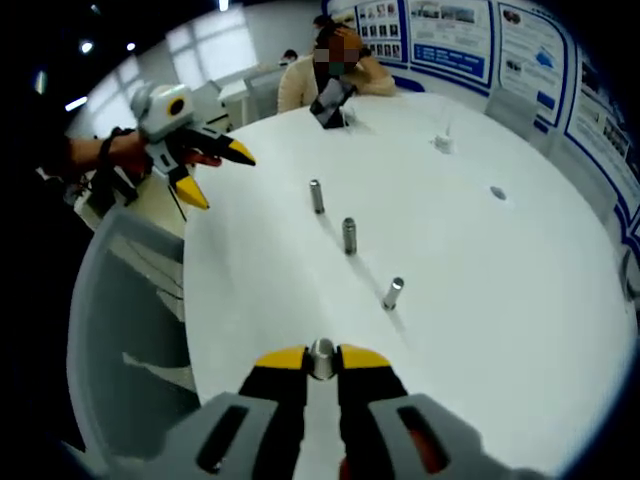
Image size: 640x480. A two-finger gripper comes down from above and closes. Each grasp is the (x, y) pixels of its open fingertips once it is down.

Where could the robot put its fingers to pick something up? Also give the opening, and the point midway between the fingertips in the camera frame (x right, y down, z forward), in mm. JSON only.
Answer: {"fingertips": [[342, 248], [357, 230]], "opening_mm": 33, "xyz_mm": [32, -10, 251]}

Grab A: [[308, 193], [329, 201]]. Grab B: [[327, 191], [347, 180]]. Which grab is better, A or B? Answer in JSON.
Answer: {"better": "A", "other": "misses"}

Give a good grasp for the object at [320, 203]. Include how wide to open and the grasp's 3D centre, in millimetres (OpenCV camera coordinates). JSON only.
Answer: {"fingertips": [[306, 205], [327, 192]], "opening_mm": 39, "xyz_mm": [-9, -72, 301]}

